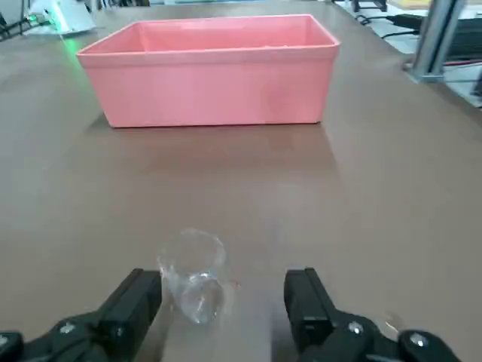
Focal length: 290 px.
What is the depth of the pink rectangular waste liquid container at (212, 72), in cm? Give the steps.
Actual span ≈ 30.4 cm
Edges: (86, 73), (332, 68)
Span in the image = √((332 - 86)² + (73 - 68)²) = 246 px
Depth = focal length × actual span / span in the image = 290 × 30.4 / 246 = 35.8 cm
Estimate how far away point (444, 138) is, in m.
0.363
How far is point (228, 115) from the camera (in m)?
0.395
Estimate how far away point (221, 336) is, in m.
0.182
